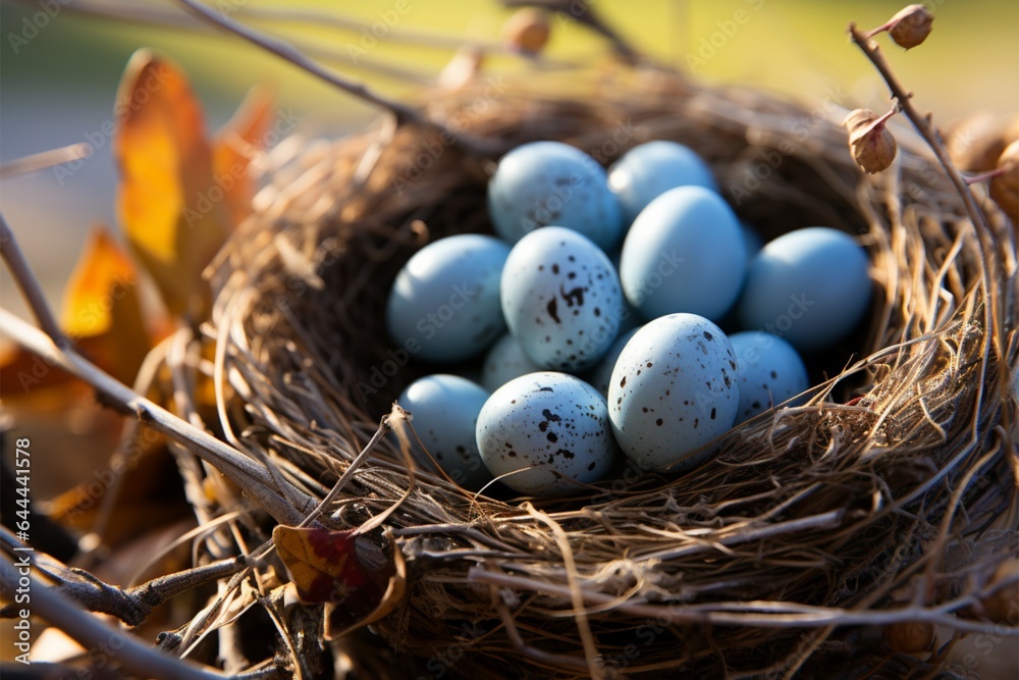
Operator: Tell me how long the seed pod seen at [870, 140] is, end to end. No need to be exact.
Robot: 1 centimetre
Operator: What does the speckled egg seen at [674, 391] measure across? No need to be exact.
Robot: 2 centimetres
Operator: So how far is the speckled egg seen at [674, 391] from the orange leaf seen at [168, 182]?
(a) 27 centimetres (b) 6 centimetres (c) 13 centimetres
Robot: c
Operator: At what distance from the camera does the orange leaf seen at [168, 182] appear?
(a) 50 centimetres (b) 26 centimetres (c) 186 centimetres (d) 97 centimetres
Robot: b
